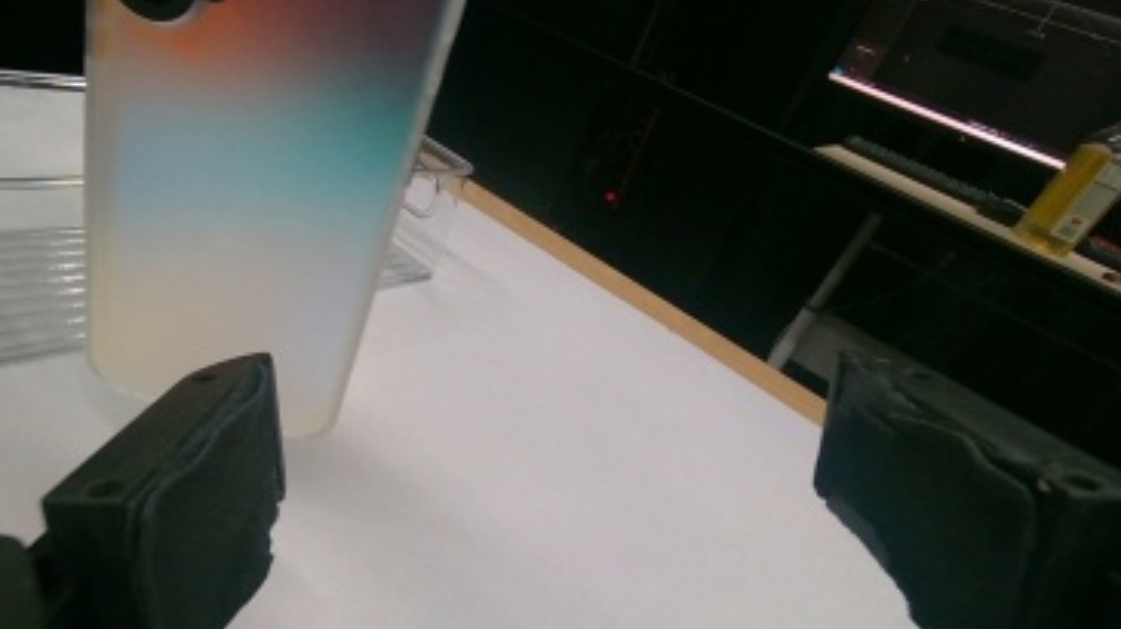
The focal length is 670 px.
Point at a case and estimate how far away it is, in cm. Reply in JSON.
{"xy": [259, 173], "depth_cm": 16.4}
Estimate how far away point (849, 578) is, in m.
0.309
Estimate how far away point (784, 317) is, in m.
1.655
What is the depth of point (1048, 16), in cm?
122.1
